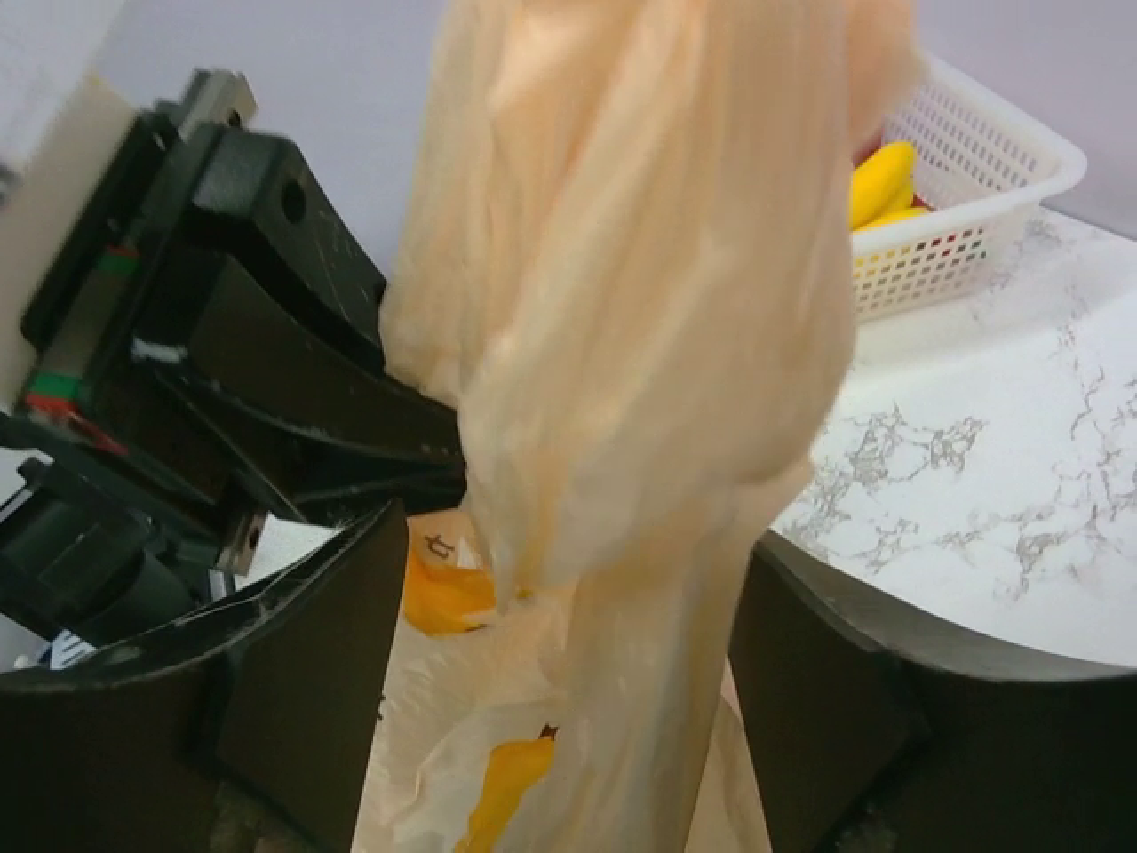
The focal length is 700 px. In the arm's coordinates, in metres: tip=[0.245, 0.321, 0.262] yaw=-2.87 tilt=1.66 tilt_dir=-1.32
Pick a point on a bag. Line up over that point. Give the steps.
Bag: at (622, 292)
Where the gripper would land: (674, 849)
Offset right in the picture ~ 0.022 m (measured parallel to the ground, though from here the point appears left of the landing spot)
Offset up in the picture ~ -0.002 m
Picture right, in the arm's axes = (cos(yaw), sin(yaw)) = (cos(-2.87), sin(-2.87)) = (-0.963, -0.268)
Picture up, in the arm's axes = (-sin(yaw), cos(yaw)) = (0.268, -0.963)
Move = offset right * picture right + offset up * picture up = 0.022 * (-0.963, -0.268) + (-0.002) * (0.268, -0.963) = (-0.022, -0.004) m
New position = tip + move = (0.245, 0.321) + (-0.022, -0.004) = (0.223, 0.317) m
Length of the move = sqrt((-0.022)**2 + (-0.004)**2) = 0.022 m
Lined up before the move (within 0.02 m)? 0.022 >= 0.02, so no
